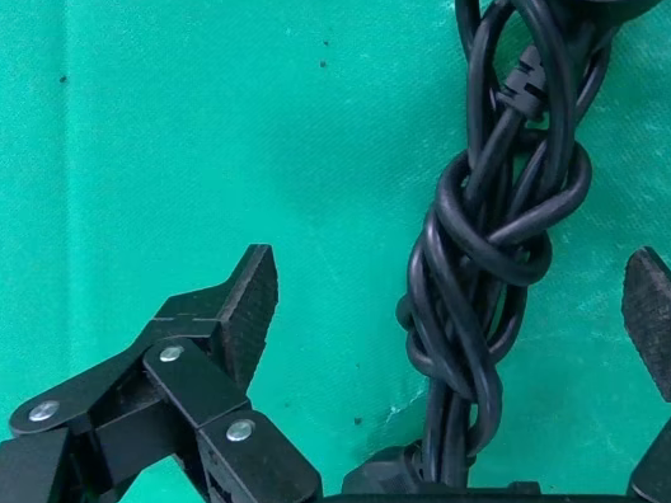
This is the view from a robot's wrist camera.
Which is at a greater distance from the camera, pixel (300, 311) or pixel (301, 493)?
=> Farther: pixel (300, 311)
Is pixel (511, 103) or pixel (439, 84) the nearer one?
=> Pixel (511, 103) sits closer.
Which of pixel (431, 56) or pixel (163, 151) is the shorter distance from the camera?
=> Should be pixel (431, 56).
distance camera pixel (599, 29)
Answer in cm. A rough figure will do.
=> Approximately 11 centimetres.
